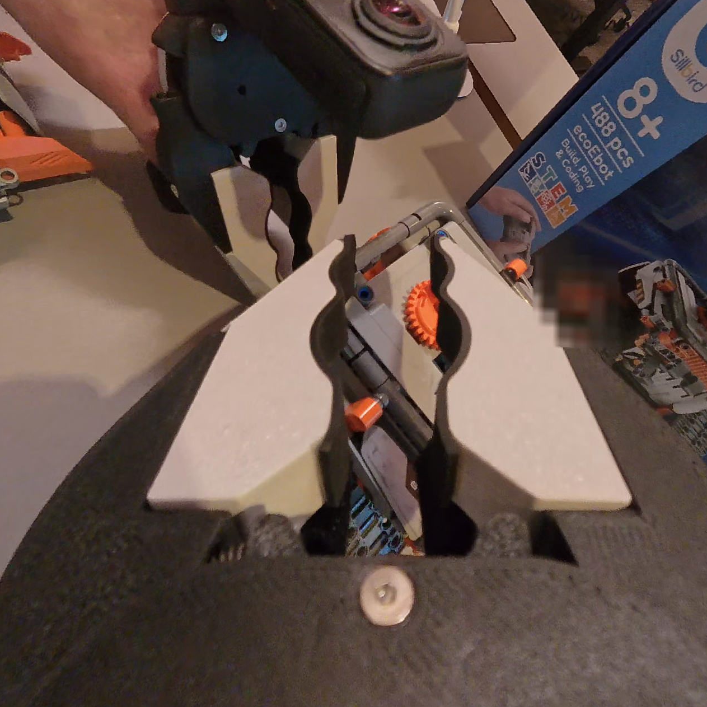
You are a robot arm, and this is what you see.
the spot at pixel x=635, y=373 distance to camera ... 27.9 cm
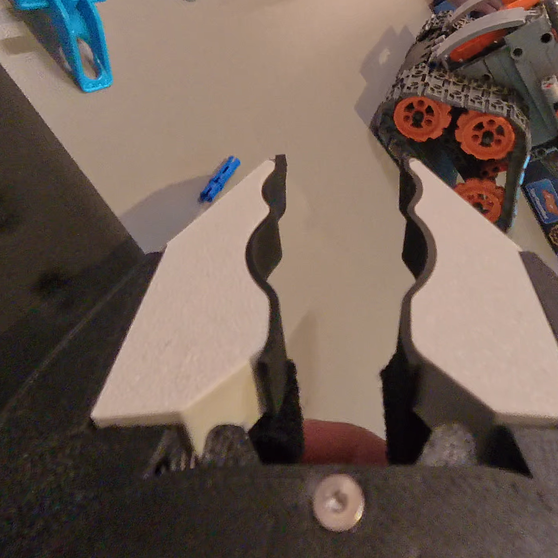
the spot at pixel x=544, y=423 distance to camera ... 6.1 cm
